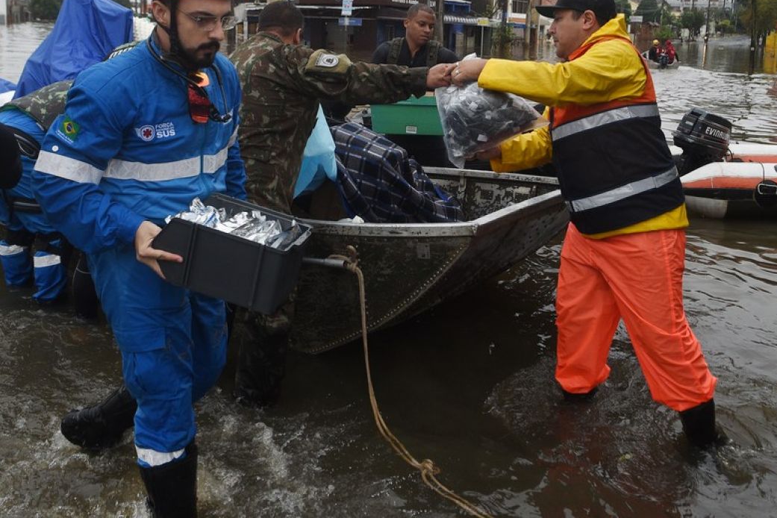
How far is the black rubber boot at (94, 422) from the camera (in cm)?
327.0
